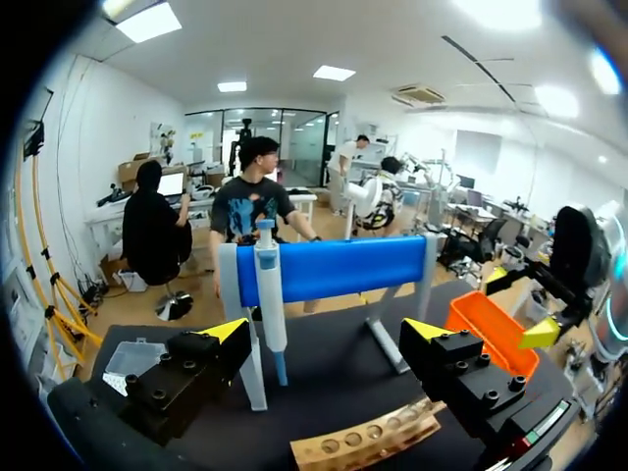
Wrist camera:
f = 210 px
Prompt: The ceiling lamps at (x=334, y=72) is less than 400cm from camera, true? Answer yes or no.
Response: Yes.

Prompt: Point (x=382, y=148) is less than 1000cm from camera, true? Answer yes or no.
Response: Yes.

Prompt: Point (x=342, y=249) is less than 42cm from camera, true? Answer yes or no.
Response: Yes.

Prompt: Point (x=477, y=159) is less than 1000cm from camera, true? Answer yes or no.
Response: Yes.

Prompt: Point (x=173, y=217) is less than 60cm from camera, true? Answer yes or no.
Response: No.

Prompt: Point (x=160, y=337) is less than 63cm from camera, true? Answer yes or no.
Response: Yes.

